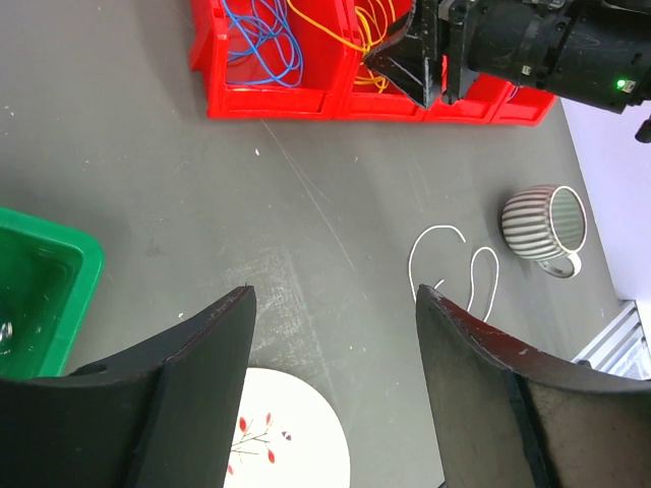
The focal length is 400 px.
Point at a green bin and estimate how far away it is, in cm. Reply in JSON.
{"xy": [51, 263], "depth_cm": 26.4}
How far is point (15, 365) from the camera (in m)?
0.25
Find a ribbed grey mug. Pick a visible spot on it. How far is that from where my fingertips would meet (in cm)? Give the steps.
Where the fingertips would meet: pixel (333, 295), depth ≈ 14.9 cm
Ribbed grey mug: pixel (543, 218), depth ≈ 48.5 cm
Forward = object depth - fingertip depth = 48.5 - 14.9 = 33.6 cm
Right of the fingertips ≈ 26.1 cm
Down from the fingertips ≈ -5.2 cm
Distance = sqrt(forward^2 + right^2 + down^2) = sqrt(33.6^2 + 26.1^2 + (-5.2)^2) = 42.9 cm
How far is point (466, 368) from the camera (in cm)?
9.1
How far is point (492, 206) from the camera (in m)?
0.54
